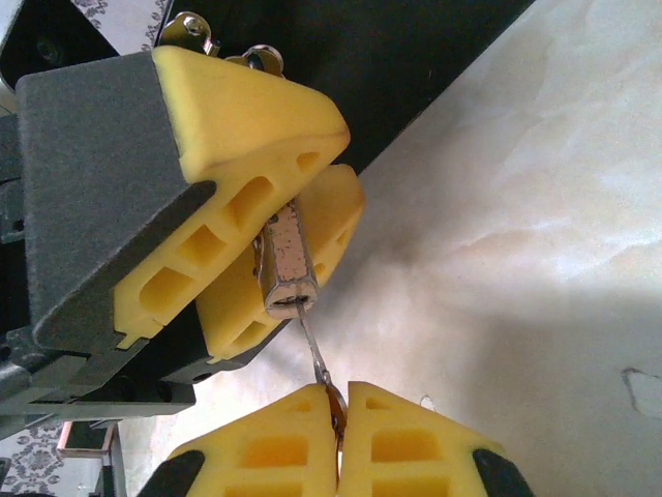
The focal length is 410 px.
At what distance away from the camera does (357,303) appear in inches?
5.82

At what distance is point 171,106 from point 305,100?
28 mm

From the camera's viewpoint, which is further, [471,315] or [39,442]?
[39,442]

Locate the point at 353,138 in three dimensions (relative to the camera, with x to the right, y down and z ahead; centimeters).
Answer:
(0.8, -4.3, 15.3)

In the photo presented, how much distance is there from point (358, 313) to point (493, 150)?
70 millimetres

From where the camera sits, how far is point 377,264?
0.14 meters

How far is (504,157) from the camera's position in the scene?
10.8cm

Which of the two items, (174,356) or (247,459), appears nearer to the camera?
(247,459)

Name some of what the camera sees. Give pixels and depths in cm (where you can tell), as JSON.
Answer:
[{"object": "key", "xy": [316, 357]}, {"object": "padlock", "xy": [284, 260], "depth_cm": 8.7}]

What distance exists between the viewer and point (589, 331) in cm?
8.0

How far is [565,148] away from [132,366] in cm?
12.1

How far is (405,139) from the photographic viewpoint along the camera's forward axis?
0.15 meters

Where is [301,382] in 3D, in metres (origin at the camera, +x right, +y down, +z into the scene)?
(-0.012, 0.053, 0.165)

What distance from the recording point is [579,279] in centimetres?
8.4

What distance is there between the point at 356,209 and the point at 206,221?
0.05 meters

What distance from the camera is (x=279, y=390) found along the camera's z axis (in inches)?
7.08

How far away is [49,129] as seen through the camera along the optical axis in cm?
7.7

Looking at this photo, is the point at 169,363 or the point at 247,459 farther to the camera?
the point at 169,363
